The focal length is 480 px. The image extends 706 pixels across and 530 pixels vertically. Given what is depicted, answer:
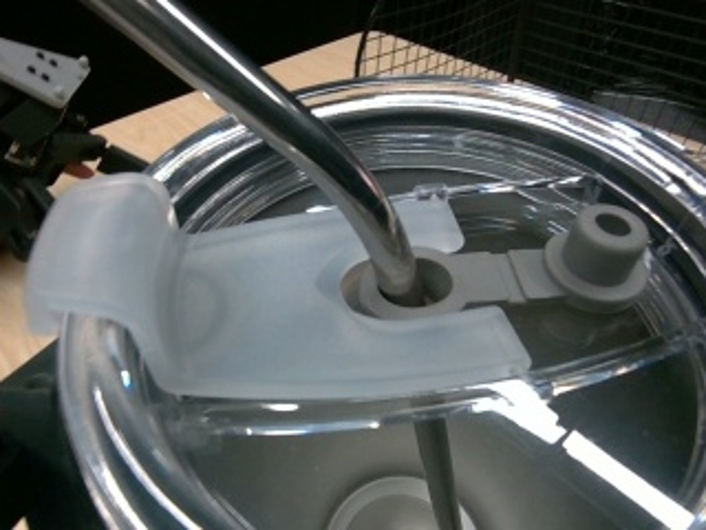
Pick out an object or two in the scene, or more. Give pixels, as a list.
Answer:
- clear lid (519,221)
- bent metal straw (287,122)

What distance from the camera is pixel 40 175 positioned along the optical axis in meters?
0.323

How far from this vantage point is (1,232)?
0.289m

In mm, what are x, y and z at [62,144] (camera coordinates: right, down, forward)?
(-204, -85, 342)

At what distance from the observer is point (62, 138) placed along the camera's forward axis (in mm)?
345

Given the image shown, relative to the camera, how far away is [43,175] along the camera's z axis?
0.327 m

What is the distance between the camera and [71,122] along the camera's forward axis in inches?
14.19

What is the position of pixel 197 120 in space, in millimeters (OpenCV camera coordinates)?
(-160, -150, 500)

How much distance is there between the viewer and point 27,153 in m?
0.307

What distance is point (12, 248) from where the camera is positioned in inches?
11.39

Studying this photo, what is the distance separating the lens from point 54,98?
11.02 inches
